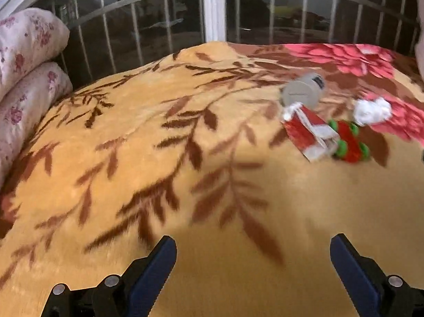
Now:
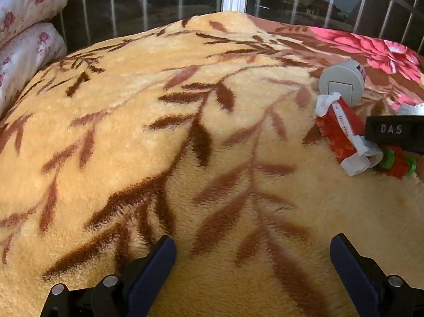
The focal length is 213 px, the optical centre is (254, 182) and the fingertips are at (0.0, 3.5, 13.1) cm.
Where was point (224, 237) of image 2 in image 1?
[212, 211]
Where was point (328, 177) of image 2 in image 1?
[292, 168]
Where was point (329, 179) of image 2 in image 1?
[292, 168]
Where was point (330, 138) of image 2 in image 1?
[295, 136]
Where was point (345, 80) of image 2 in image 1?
[301, 91]
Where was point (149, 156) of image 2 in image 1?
[159, 165]
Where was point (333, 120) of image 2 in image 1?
[298, 123]
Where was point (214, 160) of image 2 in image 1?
[204, 164]
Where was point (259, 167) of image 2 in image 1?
[236, 165]
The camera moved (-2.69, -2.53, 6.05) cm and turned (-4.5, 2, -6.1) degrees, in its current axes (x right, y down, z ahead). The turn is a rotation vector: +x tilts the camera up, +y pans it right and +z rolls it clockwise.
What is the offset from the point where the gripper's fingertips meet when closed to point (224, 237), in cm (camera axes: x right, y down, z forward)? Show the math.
Match in image 1: (212, 211)
Lens distortion: small
Without the rotation = (212, 211) rotated by (4.5, -2, 6.1) degrees = (203, 189)
Parallax in y = 189 - 237 = -48 px
Pixels from centre = 189 - 182 = 7 px
Depth = (focal length * move down - pixels from centre * move ahead) / parallax = (213 * (-2.53) - 7 * 6.05) / (-48) = (-538.89 - 42.35) / (-48) = -581.24 / (-48) = 12.1 cm
Right of the camera = (x - centre x) * depth / focal length = (224 - 254) * 12.1 / 213 = -1.7 cm
Down from the camera = (y - centre y) * depth / focal length = (237 - 182) * 12.1 / 213 = 3.1 cm
Offset = (right, down, depth) - fingertips = (-1.7, 3.1, 12.1) - (0.0, 3.5, 13.1) = (-1.7, -0.4, -1.0) cm
Between the fingers? yes
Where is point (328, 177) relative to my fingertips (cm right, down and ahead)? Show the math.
Match in image 1: (292, 168)
Lens distortion: too large to triangulate
Depth ~ 15.8 cm
Right of the camera ~ 5.8 cm
Down from the camera ~ -0.4 cm
Offset = (right, down, depth) - fingertips = (5.8, -0.4, 15.8) - (0.0, 3.5, 13.1) = (5.8, -3.9, 2.7) cm
Between the fingers? no
